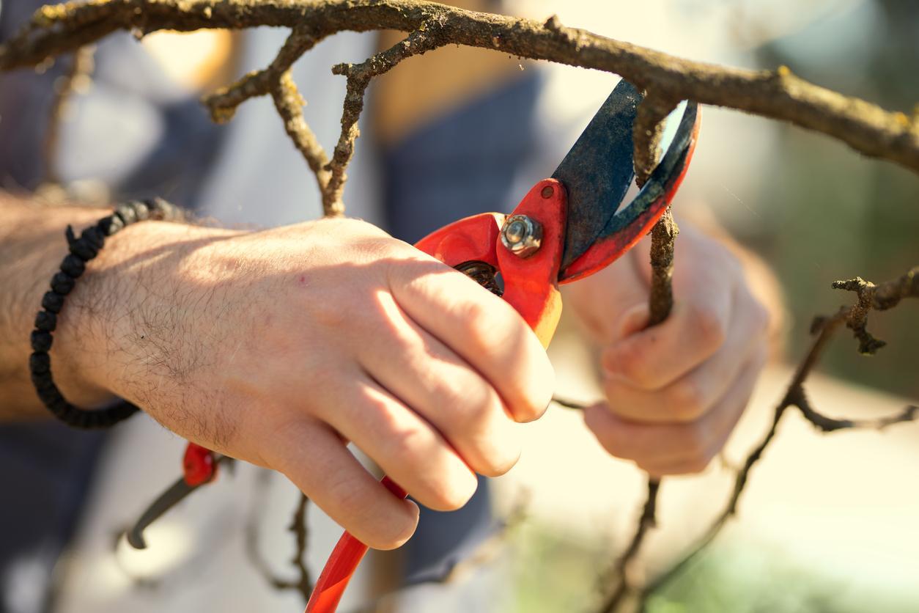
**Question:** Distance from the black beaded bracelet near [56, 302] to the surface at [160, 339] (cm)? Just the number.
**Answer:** 6.2

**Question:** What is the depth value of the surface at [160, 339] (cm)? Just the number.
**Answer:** 31.2

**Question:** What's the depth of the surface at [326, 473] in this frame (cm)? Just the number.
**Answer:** 27.4

